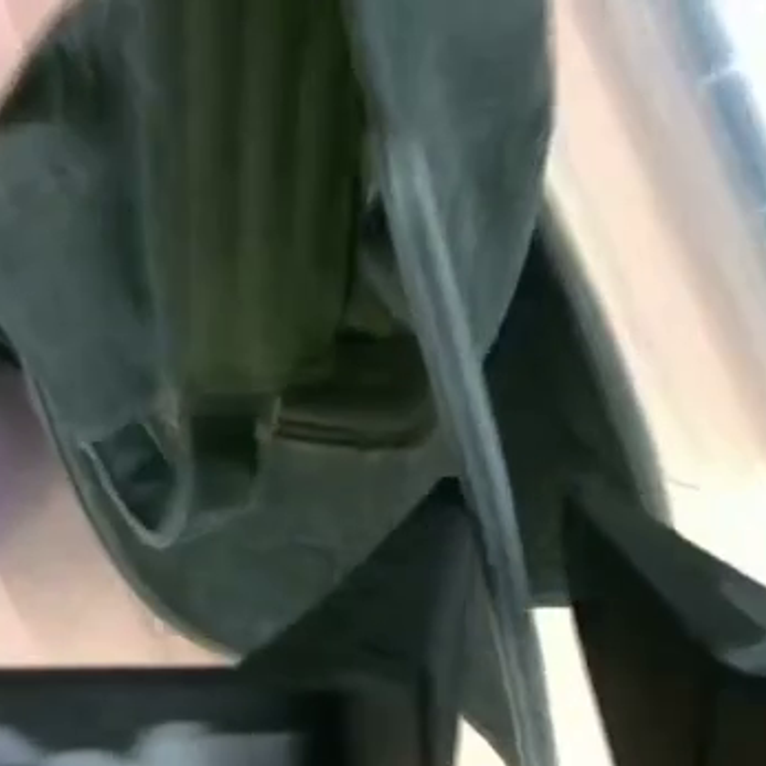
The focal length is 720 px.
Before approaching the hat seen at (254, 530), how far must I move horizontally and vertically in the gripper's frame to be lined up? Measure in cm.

Left: 5.8 centimetres, down: 3.3 centimetres.

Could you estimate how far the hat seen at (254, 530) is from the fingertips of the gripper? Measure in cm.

Approximately 8.4 centimetres.

